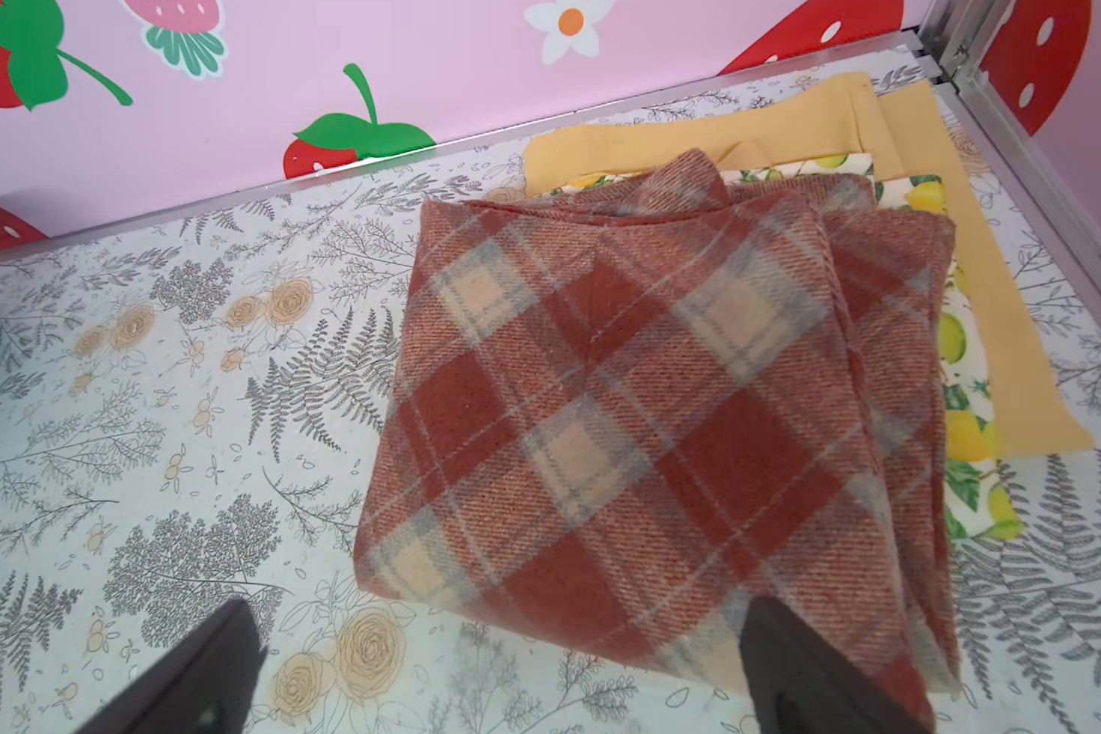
the red-brown plaid skirt located at (646, 411) how wide
Answer in cm. Leave out the unit.
Answer: 24
Straight-line distance, the red-brown plaid skirt located at (646, 411) to the lemon-print skirt located at (964, 411)? Answer in cm. Leave out the unit.
Answer: 13
